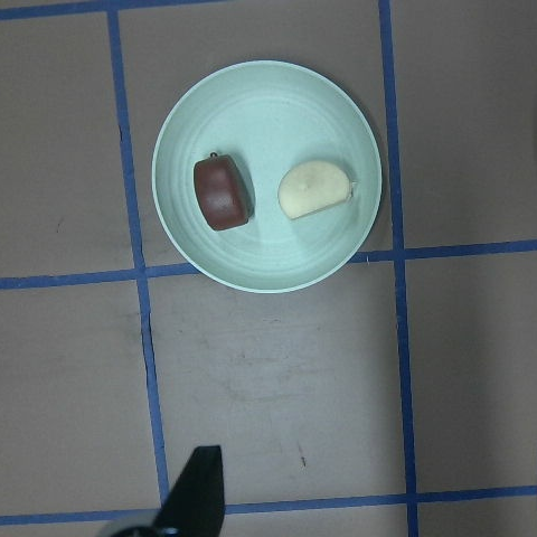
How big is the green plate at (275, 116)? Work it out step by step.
Physical size ≈ 20.0 cm
Edges: (266, 60), (266, 292)
Apparent size = 292 - 60 = 232 px
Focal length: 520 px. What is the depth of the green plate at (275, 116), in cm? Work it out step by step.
Distance from the camera = focal length · physical size / apparent size = 520 · 20.0 / 232 = 44.8 cm
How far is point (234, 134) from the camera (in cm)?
46.8
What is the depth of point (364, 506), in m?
0.510
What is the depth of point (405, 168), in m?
0.473
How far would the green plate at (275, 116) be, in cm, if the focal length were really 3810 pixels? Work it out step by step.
Distance from the camera = focal length · physical size / apparent size = 3810 · 20.0 / 232 = 328.4 cm
